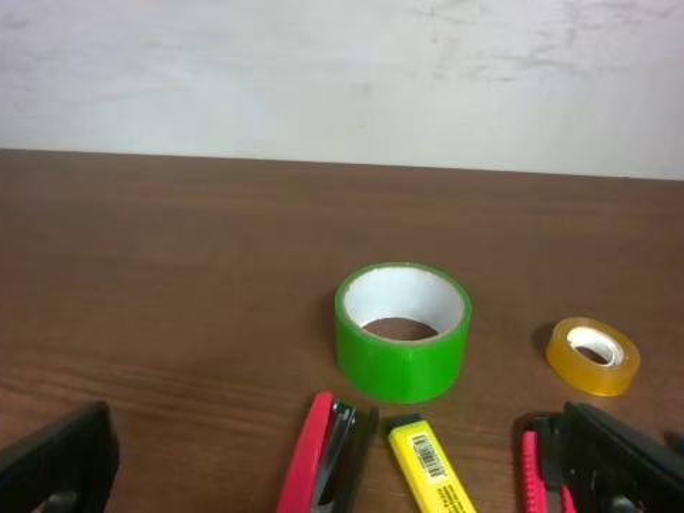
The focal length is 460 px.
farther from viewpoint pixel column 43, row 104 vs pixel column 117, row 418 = pixel column 43, row 104
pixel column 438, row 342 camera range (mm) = 272
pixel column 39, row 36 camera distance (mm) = 600
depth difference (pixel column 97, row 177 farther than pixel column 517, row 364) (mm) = 279
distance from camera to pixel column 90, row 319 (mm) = 368
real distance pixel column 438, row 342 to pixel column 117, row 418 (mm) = 206
